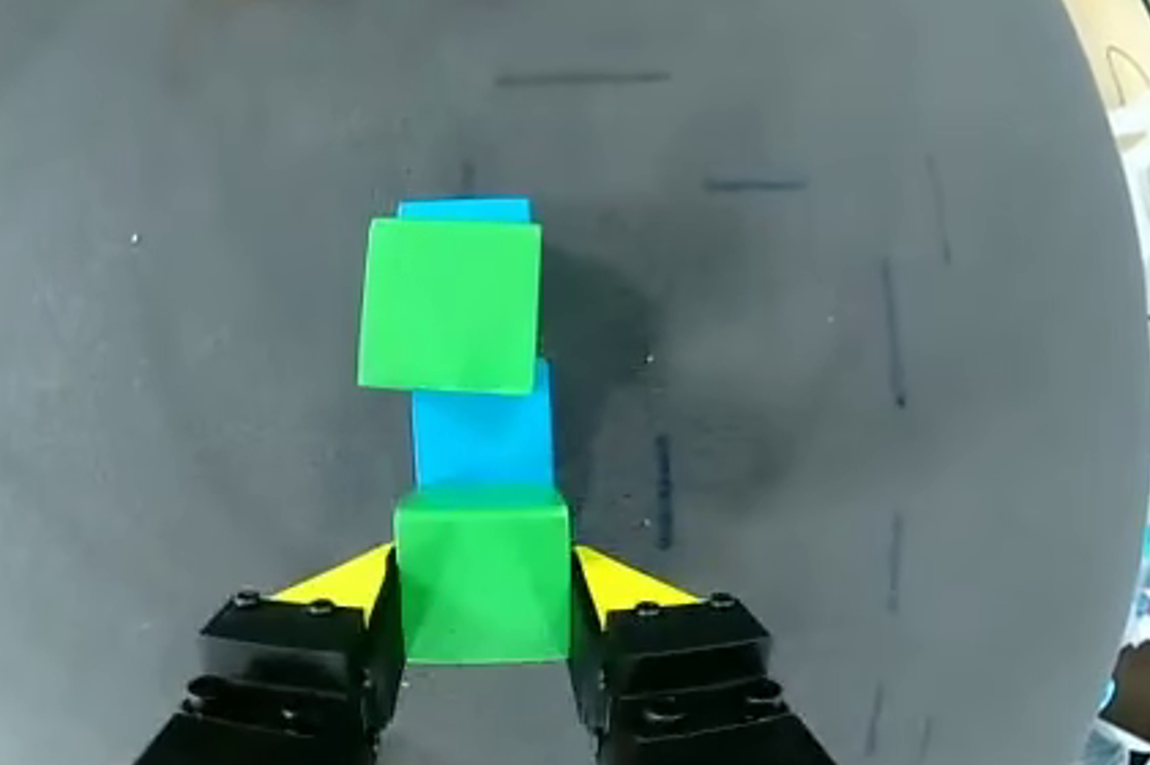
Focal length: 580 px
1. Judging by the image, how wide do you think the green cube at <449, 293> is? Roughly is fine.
About 1 in, judging by the image.
